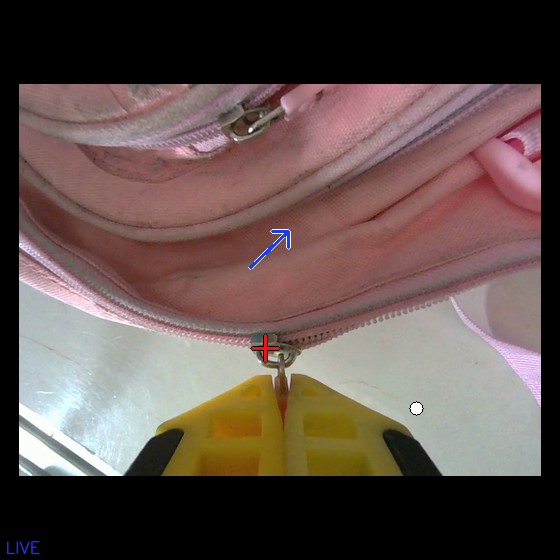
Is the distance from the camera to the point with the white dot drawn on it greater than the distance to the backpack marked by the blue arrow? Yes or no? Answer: yes
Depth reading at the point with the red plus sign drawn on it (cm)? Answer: approx. 11.0 centimetres
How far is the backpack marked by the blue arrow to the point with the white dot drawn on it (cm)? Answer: approx. 11.3 centimetres
